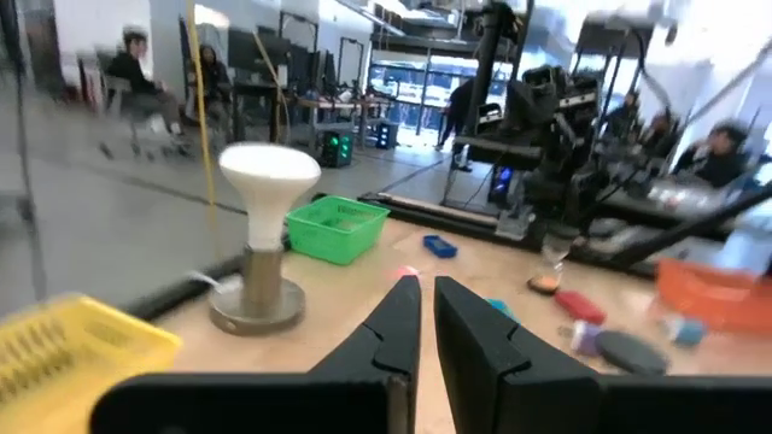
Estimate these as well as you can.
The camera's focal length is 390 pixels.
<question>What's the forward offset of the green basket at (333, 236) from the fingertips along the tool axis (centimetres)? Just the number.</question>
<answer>40.7</answer>
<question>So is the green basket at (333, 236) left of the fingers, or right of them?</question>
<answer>left</answer>
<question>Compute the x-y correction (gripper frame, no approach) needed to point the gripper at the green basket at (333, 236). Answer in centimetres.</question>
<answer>left by 8.9; down by 15.0</answer>
